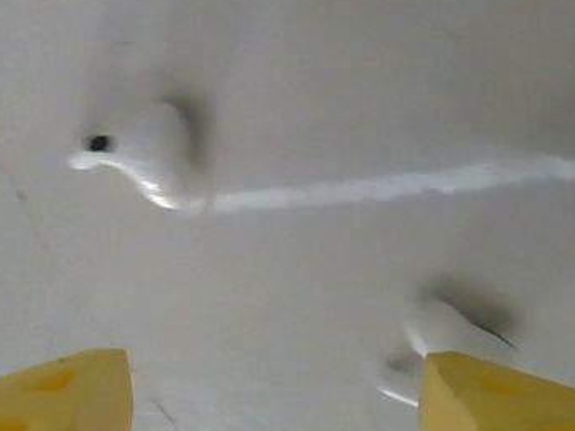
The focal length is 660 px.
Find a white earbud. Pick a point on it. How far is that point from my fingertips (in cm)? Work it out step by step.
Where the fingertips would meet: pixel (276, 382), depth ≈ 9.4 cm
White earbud: pixel (145, 147), depth ≈ 13.0 cm
Forward = object depth − fingertip depth = 13.0 − 9.4 = 3.6 cm
Right of the fingertips ≈ -2.5 cm
Down from the fingertips ≈ -3.4 cm
Total distance = √(forward² + right² + down²) = √(3.6² + (-2.5)² + (-3.4)²) = 5.5 cm
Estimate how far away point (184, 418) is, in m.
0.19
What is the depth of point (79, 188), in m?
0.16
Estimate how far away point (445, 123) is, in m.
0.12
